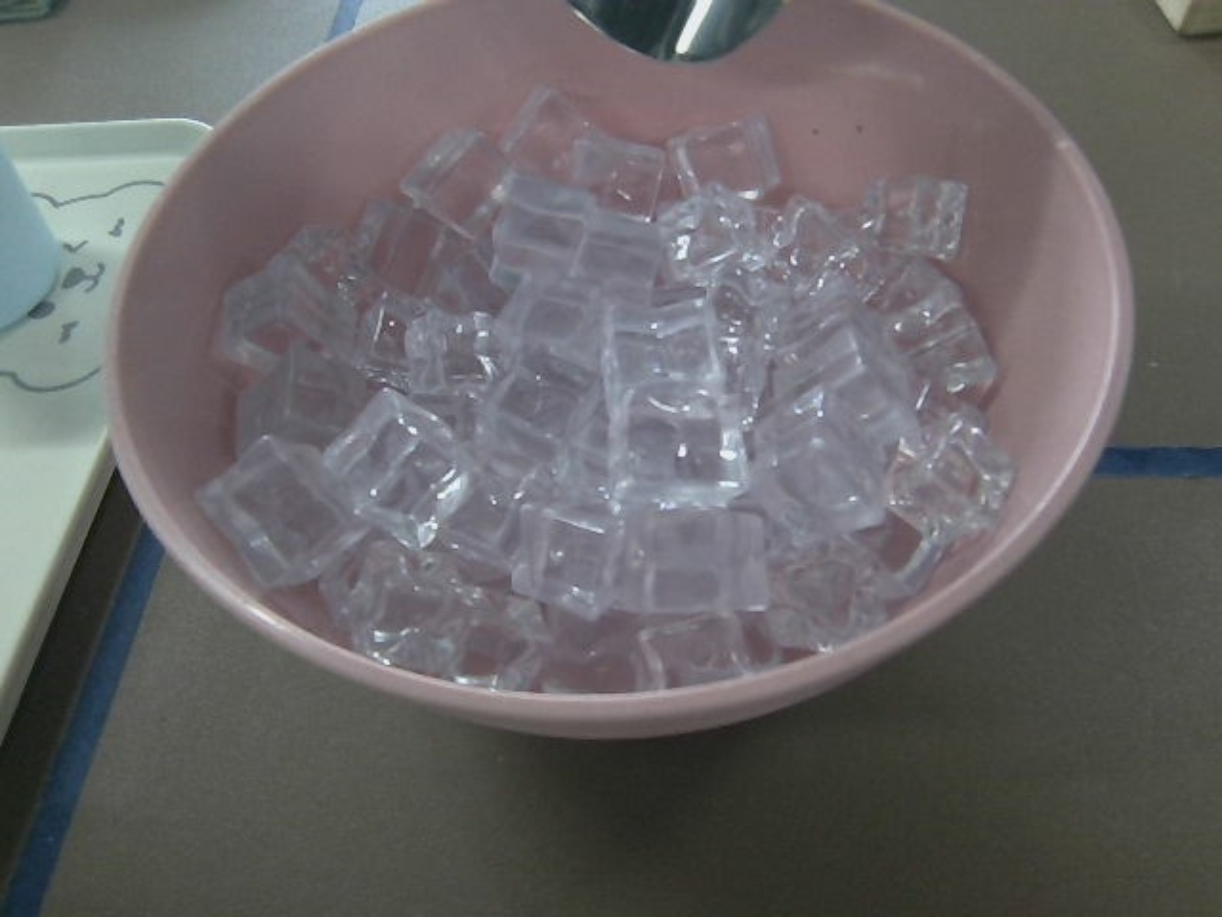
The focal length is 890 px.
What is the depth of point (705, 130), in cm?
25.1
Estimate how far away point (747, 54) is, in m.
0.236
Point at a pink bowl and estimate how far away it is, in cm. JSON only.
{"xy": [867, 94], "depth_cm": 22.6}
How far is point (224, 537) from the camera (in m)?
0.164
